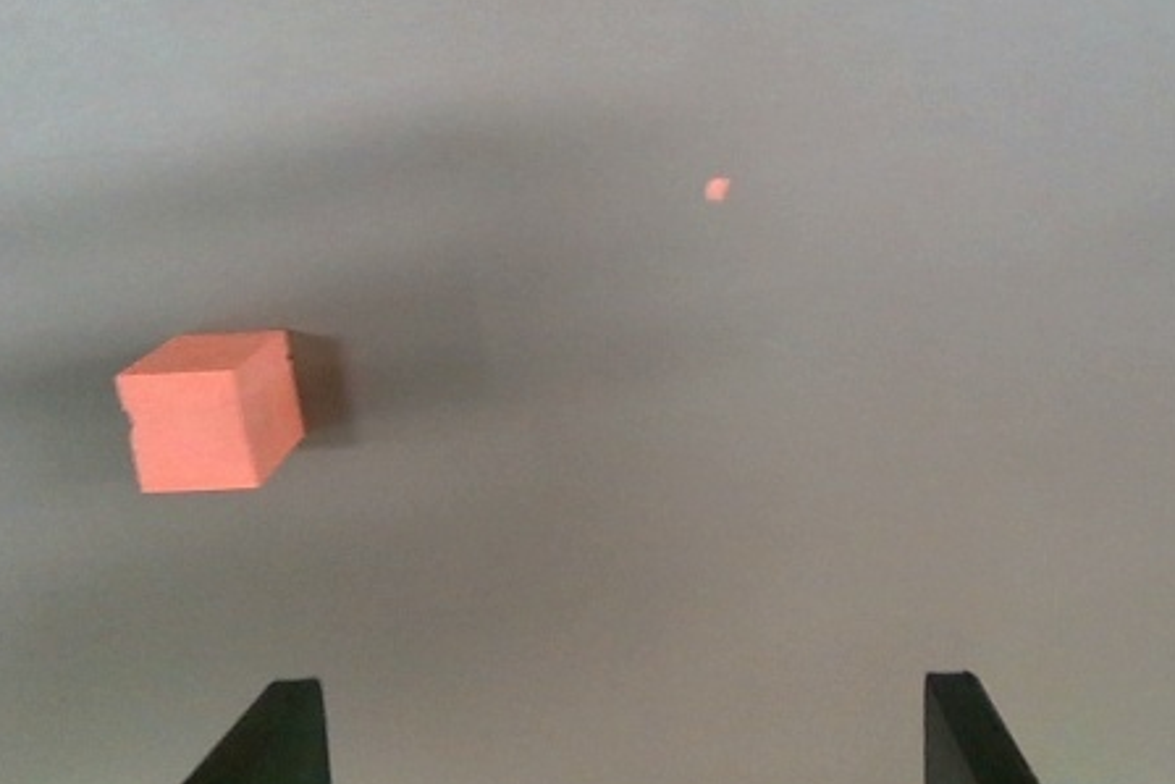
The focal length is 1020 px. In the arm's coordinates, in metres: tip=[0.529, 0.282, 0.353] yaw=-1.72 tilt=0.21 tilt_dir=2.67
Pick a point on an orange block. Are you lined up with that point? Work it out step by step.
Orange block: at (211, 407)
Going straight down, the gripper lands at: (713, 213)
Error right in the picture ≈ -0.234 m
Error up in the picture ≈ -0.078 m
Picture right, in the arm's axes = (cos(yaw), sin(yaw)) = (cos(-1.72), sin(-1.72)) = (-0.149, -0.989)
Picture up, in the arm's axes = (-sin(yaw), cos(yaw)) = (0.989, -0.149)
Move = error right × picture right + error up × picture up = -0.234 × (-0.149, -0.989) + (-0.078) × (0.989, -0.149) = (-0.042, 0.243) m
New position = tip + move = (0.529, 0.282) + (-0.042, 0.243) = (0.487, 0.525) m
Length of the move = √((-0.042)² + 0.243²) = 0.247 m
Lined up (within 0.02 m)? 0.247 ≥ 0.02, so no
